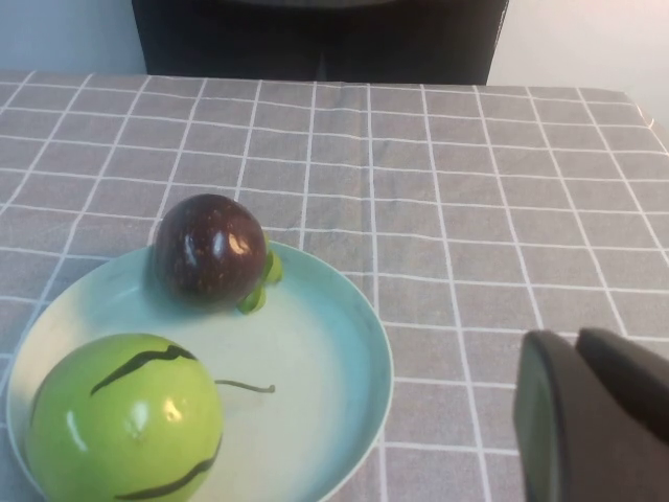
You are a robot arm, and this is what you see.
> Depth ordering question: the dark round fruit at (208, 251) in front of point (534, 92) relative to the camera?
yes
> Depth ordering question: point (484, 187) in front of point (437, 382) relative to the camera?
no
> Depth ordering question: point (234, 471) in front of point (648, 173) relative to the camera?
yes
